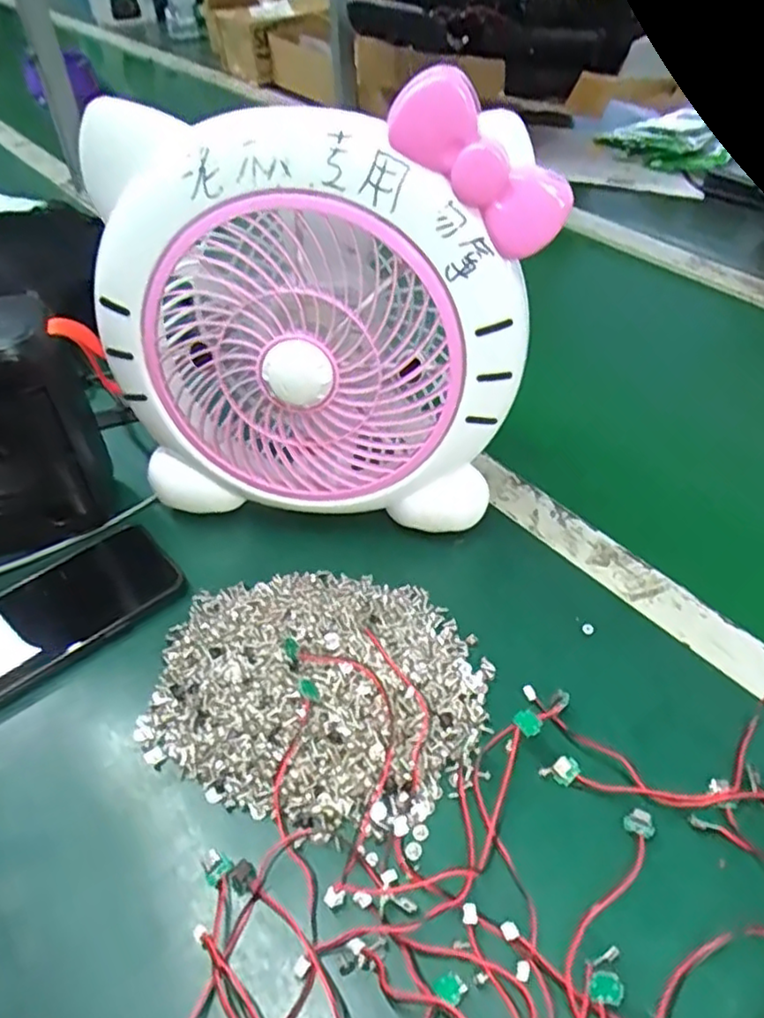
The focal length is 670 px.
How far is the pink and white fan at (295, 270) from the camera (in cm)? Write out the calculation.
Endpoints: (87, 193), (574, 196)
True span ≈ 31.0 cm
Span in pixels = √((574 − 87)² + (196 − 193)²) = 487 px
Distance from the camera = focal length × true span ÷ span in pixels = 670 × 31.0 ÷ 487 = 42.6 cm
